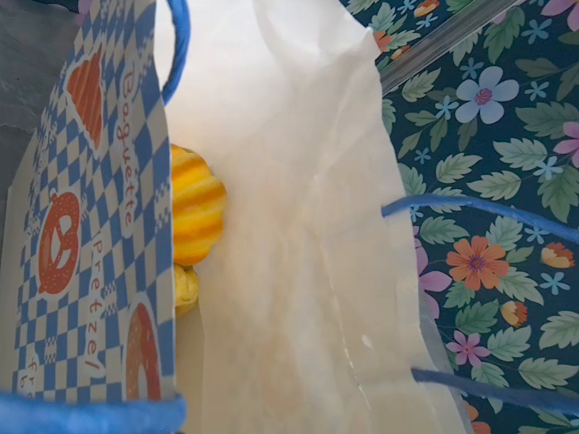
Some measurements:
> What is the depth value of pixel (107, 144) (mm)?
roughly 118mm
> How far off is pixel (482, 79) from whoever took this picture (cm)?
roughly 77.7cm
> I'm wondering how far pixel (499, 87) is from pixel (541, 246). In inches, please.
roughly 9.8in
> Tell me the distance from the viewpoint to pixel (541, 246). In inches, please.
roughly 28.6in
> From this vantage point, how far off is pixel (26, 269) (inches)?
roughly 6.8in
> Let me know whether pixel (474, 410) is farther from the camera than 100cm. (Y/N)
N
